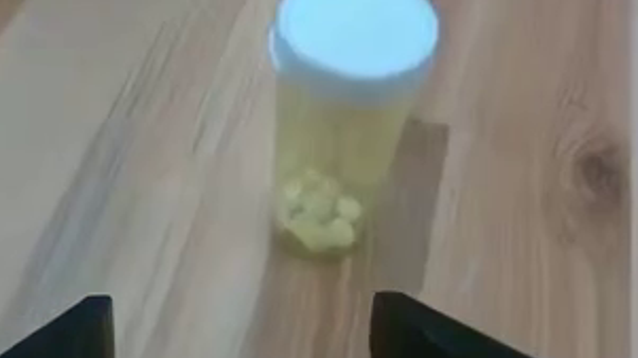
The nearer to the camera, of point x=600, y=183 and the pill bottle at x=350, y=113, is the pill bottle at x=350, y=113.
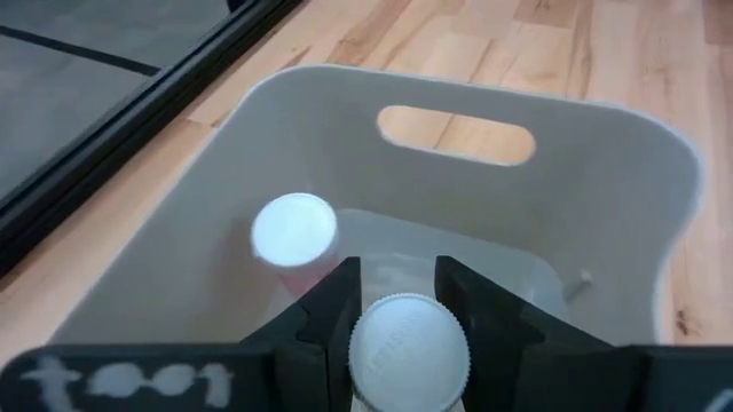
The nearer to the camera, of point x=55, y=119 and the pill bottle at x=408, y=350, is the pill bottle at x=408, y=350.
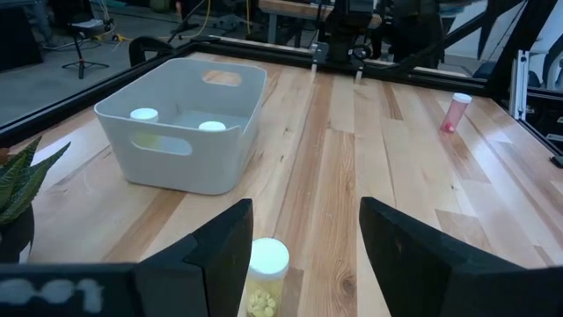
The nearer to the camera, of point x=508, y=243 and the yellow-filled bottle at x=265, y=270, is the yellow-filled bottle at x=265, y=270.
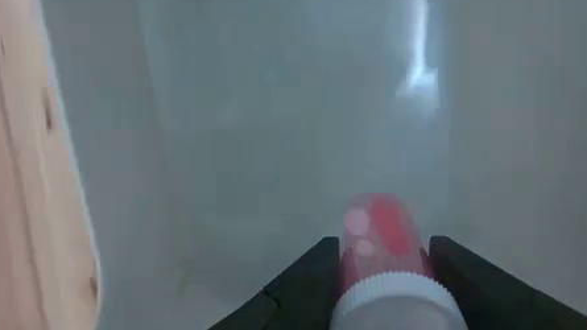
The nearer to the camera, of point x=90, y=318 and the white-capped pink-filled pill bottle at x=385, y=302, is the white-capped pink-filled pill bottle at x=385, y=302.
